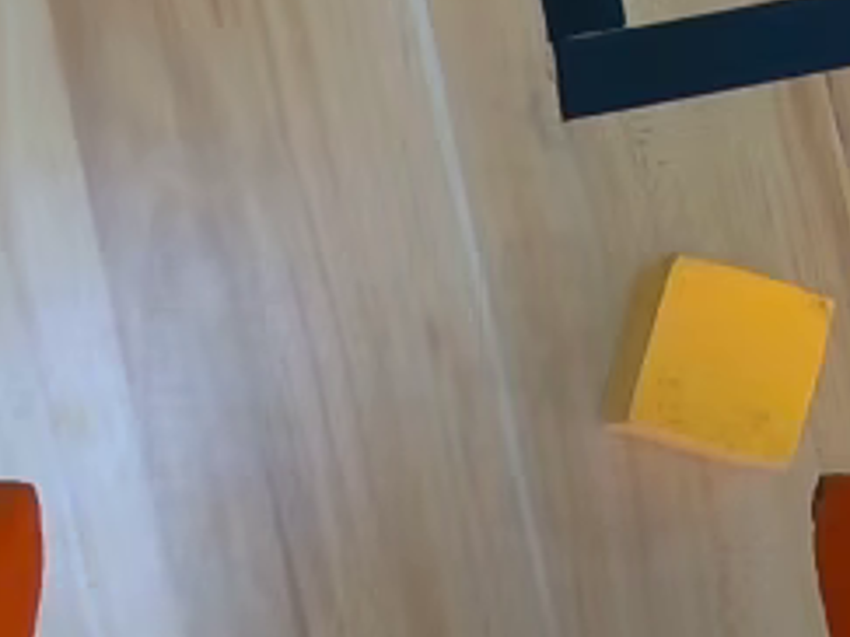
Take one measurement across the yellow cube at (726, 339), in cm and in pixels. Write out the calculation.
True size ≈ 4.2 cm
Endpoints: (694, 452), (746, 270)
Apparent size = √((746 − 694)² + (452 − 270)²) = 189 px
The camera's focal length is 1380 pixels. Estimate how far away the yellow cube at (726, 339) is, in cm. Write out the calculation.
Distance = focal length × true size / apparent size = 1380 × 4.2 / 189 = 30.7 cm
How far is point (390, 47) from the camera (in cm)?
34.2
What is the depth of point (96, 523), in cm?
34.2
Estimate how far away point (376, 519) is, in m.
0.34
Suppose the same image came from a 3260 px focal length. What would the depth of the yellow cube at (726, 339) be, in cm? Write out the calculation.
Distance = focal length × true size / apparent size = 3260 × 4.2 / 189 = 72.4 cm
